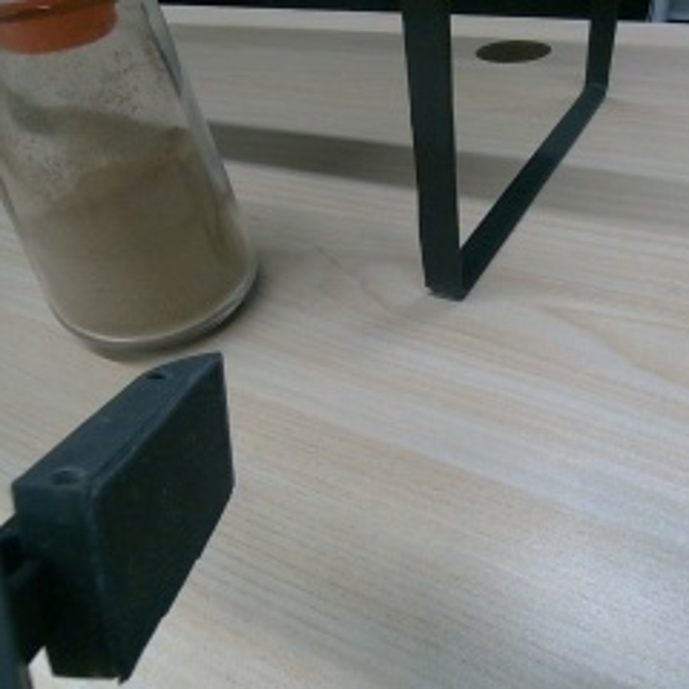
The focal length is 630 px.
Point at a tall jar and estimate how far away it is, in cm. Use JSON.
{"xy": [70, 87], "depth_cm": 12.0}
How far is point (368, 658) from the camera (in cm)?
9.6
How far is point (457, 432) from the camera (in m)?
0.13
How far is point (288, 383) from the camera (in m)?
0.14
